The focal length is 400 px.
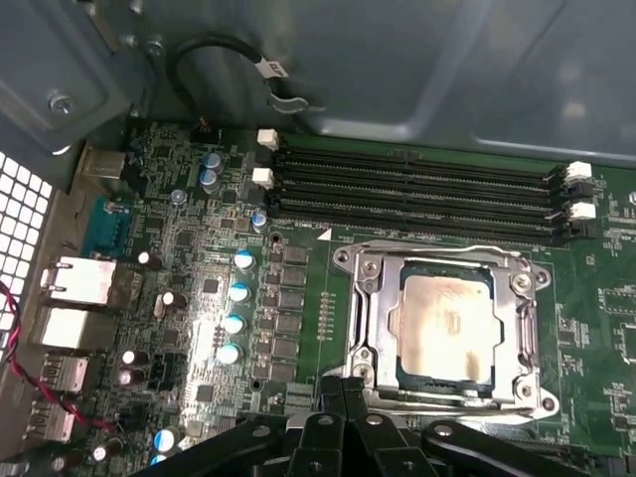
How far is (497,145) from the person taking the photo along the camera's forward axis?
19.7 cm

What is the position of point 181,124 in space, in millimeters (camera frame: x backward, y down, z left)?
(-203, -61, 69)

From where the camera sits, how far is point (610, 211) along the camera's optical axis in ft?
0.640

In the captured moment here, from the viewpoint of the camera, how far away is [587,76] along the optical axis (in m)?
0.147

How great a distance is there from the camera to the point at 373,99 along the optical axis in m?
0.179

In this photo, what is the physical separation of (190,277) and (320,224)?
0.215 ft

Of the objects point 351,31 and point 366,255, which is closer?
point 351,31

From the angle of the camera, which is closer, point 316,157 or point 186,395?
point 186,395

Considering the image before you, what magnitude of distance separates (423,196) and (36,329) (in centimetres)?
17.3

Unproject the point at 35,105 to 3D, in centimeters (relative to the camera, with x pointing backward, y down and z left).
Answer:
(-12.2, -4.3, 8.8)

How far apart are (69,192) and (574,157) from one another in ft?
0.779

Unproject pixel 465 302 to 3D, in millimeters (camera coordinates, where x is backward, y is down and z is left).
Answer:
(-173, 26, -66)

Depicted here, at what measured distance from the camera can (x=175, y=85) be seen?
0.538 feet

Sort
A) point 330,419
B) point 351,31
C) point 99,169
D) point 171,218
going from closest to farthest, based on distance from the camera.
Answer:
1. point 330,419
2. point 351,31
3. point 99,169
4. point 171,218

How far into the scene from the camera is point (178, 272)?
0.596 ft

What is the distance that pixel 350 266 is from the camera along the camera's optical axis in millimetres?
183

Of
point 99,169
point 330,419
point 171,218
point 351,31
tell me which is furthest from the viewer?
point 171,218

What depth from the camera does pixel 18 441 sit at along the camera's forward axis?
0.472 feet

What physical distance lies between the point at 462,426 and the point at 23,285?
0.154 m

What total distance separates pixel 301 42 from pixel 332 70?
0.019m

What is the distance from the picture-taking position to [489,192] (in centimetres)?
19.3

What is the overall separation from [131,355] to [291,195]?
0.322ft
